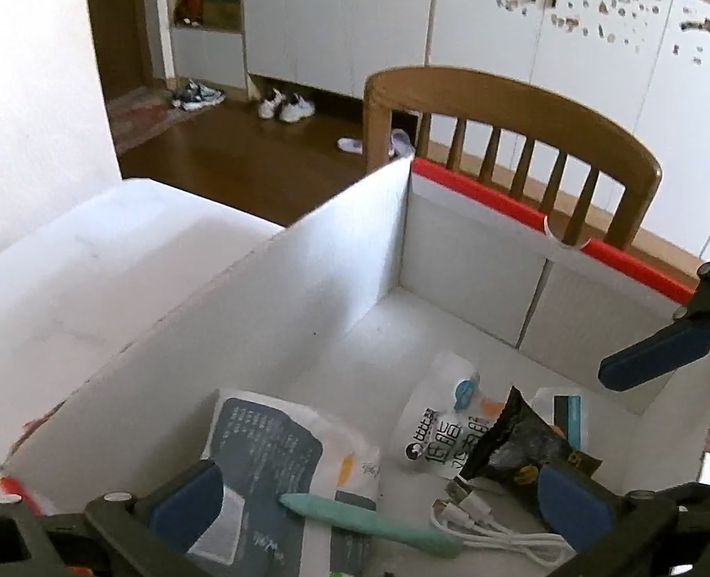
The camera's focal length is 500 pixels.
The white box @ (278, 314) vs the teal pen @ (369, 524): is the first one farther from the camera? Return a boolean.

True

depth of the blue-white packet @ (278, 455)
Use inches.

Approx. 8.8 inches

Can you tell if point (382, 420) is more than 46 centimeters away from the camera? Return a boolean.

False

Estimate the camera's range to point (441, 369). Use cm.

Approx. 28.7 centimeters

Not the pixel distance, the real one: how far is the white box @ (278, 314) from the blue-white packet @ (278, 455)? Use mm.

Approx. 74 millimeters

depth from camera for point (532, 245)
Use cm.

Approx. 27.6 centimeters

